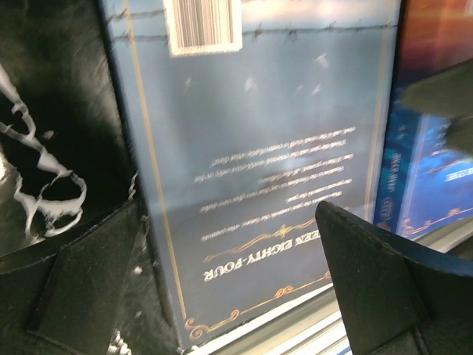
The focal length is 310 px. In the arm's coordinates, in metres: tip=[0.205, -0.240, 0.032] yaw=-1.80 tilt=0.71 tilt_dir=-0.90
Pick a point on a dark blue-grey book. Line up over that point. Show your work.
Dark blue-grey book: at (254, 82)
Where the gripper would land: (223, 205)
Gap right in the picture ~ 0.014 m
Gap up in the picture ~ 0.060 m
Picture right, in the arm's axes = (cos(yaw), sin(yaw)) = (cos(-1.80), sin(-1.80)) = (-0.227, -0.974)
Picture up, in the arm's axes = (-sin(yaw), cos(yaw)) = (0.974, -0.227)
Move = gap right * picture right + gap up * picture up = 0.014 * (-0.227, -0.974) + 0.060 * (0.974, -0.227) = (0.055, -0.027) m
New position = tip + move = (0.205, -0.240) + (0.055, -0.027) = (0.260, -0.267) m
Distance to move = sqrt(0.055**2 + (-0.027)**2) = 0.061 m
Lined up before the move (within 0.02 m)? 0.061 >= 0.02, so no
